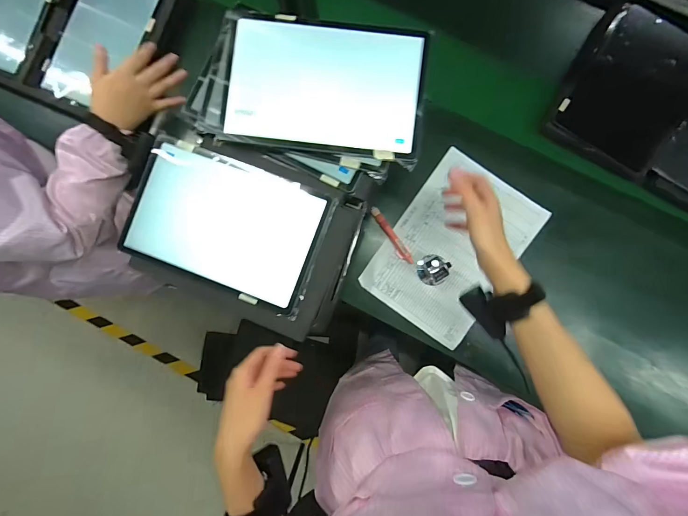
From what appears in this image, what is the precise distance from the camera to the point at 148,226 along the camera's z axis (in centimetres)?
46.9

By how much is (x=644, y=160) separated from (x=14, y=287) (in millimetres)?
1177

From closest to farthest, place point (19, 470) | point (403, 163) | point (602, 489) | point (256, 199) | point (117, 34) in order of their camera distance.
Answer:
point (602, 489) → point (403, 163) → point (256, 199) → point (117, 34) → point (19, 470)

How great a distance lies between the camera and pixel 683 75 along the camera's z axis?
22.36 inches

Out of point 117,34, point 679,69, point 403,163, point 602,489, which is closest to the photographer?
point 602,489

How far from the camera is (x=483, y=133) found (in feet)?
2.066

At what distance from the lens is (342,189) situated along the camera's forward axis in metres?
0.446

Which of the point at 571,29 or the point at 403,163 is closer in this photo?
the point at 403,163

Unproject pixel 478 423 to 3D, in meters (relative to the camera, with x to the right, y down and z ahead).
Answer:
(0.160, 0.197, 0.388)

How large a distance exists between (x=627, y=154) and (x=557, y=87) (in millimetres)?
166

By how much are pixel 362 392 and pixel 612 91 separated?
653 mm

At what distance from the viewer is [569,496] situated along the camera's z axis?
221 mm

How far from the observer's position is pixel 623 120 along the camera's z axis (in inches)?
21.72

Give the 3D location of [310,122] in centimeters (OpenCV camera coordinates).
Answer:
(-4.3, -17.6, 44.5)

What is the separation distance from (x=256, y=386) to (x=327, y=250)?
189 millimetres

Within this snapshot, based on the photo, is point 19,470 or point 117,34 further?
point 19,470

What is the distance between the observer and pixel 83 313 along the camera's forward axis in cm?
142.9

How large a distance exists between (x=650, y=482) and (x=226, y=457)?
37.2 cm

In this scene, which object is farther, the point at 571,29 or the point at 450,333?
the point at 571,29

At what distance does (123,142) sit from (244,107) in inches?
10.95

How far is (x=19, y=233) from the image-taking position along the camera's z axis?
51.3 centimetres

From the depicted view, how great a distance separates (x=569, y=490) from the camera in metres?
0.227

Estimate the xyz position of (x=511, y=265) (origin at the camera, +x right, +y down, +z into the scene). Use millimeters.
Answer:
(187, 9, 367)
